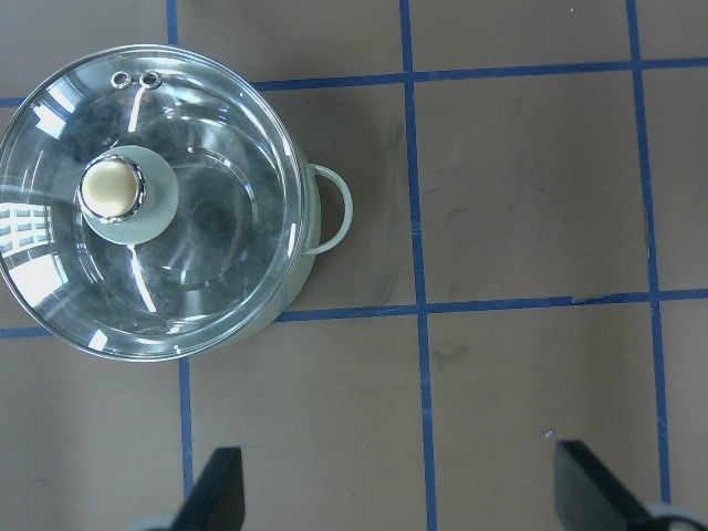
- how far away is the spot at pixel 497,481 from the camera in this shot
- 20.0 in
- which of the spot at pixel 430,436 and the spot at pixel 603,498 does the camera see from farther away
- The spot at pixel 430,436
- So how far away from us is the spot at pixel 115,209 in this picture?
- 12.5 in
